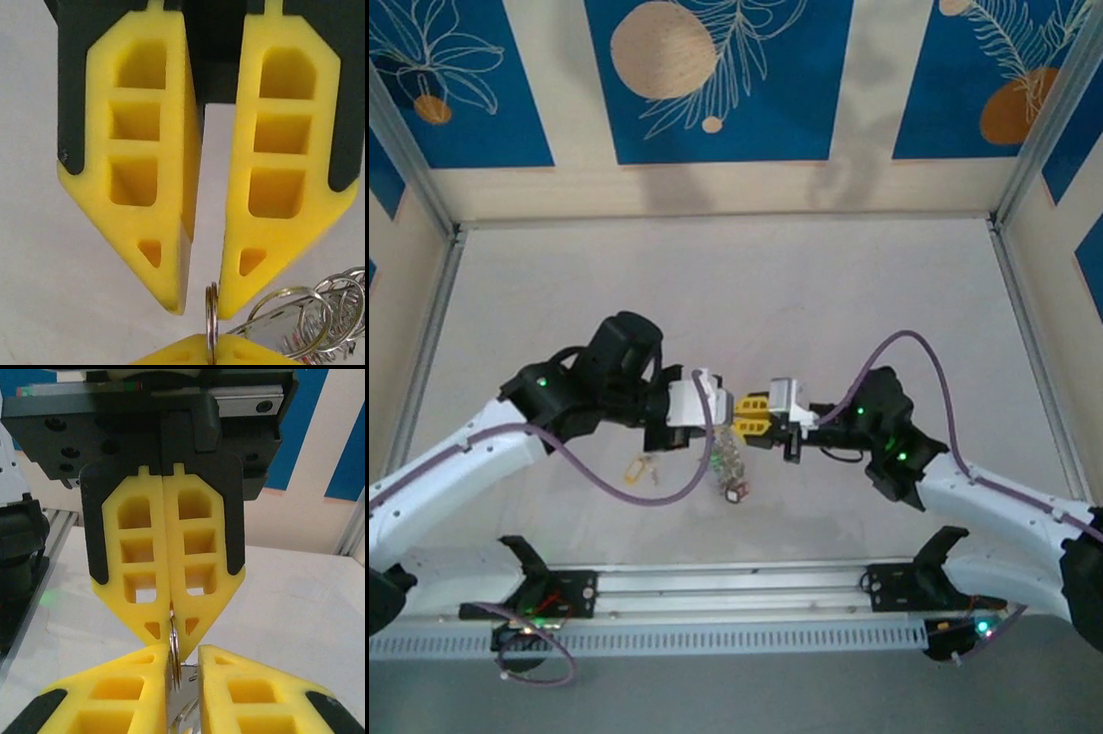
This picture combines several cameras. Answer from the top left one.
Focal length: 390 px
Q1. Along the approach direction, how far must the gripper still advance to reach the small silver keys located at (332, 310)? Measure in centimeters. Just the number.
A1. 15.1

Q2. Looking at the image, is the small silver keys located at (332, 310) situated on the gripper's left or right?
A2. right

